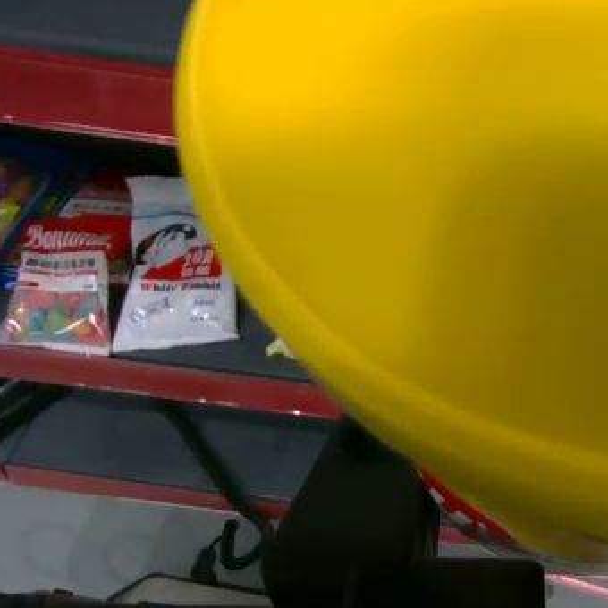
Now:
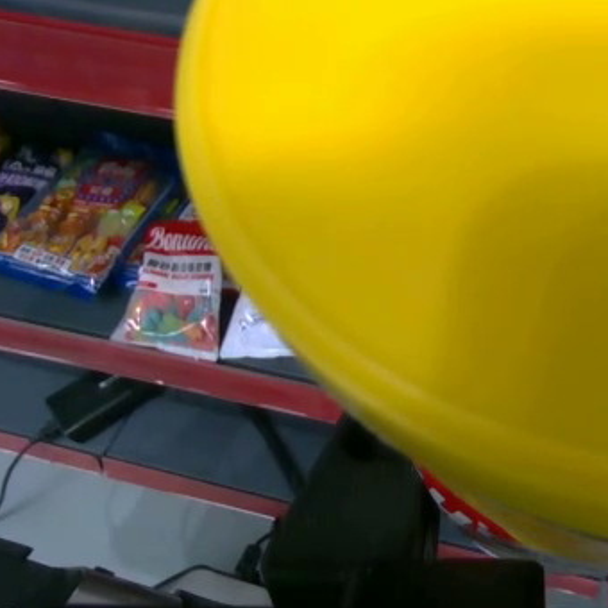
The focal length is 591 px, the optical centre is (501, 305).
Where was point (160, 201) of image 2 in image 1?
[36, 198]
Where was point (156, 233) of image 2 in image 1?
[33, 231]
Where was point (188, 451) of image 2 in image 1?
[101, 450]
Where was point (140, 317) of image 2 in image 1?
[23, 317]
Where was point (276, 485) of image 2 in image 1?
[198, 478]
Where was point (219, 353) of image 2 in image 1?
[111, 347]
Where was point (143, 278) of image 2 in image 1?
[23, 277]
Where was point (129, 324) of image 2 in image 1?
[11, 325]
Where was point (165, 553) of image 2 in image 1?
[85, 554]
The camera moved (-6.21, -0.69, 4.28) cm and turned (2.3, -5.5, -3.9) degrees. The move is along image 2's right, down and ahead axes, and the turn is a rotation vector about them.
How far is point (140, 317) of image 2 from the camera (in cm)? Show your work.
In image 1: (23, 317)
Lens distortion: small
Corrected for the turn = (23, 317) rotated by (-2.3, 5.5, 3.9) degrees = (110, 311)
Disparity in x = 110 - 140 = -30 px
Pixels from centre = 110 - 501 = -391 px
Depth = (focal length * move right - pixels from centre * move ahead) / disparity = (591 * (-6.21) - (-391) * 4.28) / (-30) = (-3670.11 - (-1673.48)) / (-30) = -1996.63 / (-30) = 66.6 cm
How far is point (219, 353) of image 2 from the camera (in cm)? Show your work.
In image 1: (111, 347)
Lens distortion: small
Corrected for the turn = (111, 347) rotated by (-2.3, 5.5, 3.9) degrees = (184, 345)
Disparity in x = 184 - 219 = -35 px
Pixels from centre = 184 - 501 = -317 px
Depth = (focal length * move right - pixels from centre * move ahead) / disparity = (591 * (-6.21) - (-317) * 4.28) / (-35) = (-3670.11 - (-1356.76)) / (-35) = -2313.35 / (-35) = 66.1 cm
